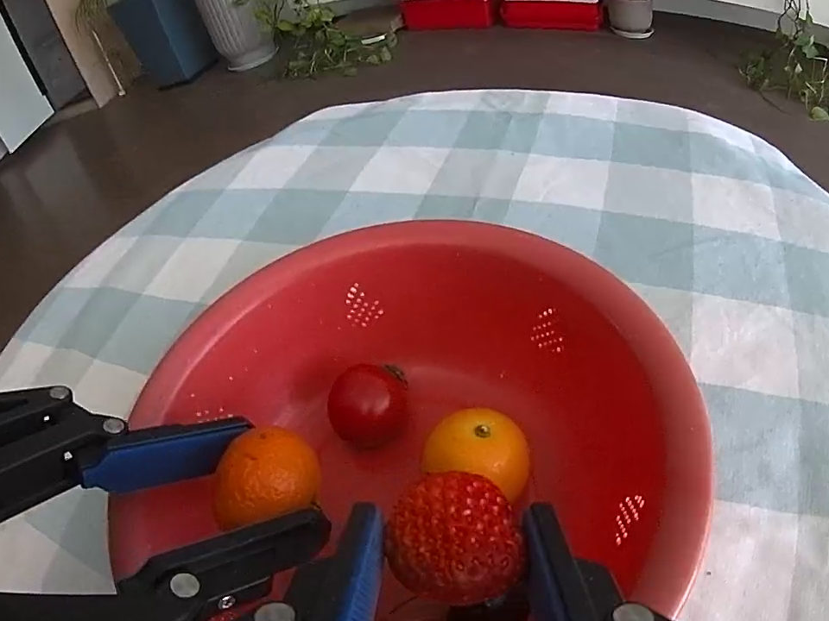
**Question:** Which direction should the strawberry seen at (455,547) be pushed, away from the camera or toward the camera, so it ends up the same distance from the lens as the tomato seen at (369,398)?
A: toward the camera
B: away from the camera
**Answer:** B: away from the camera

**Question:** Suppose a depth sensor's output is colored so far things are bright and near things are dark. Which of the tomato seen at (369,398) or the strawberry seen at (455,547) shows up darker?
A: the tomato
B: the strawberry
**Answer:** B: the strawberry

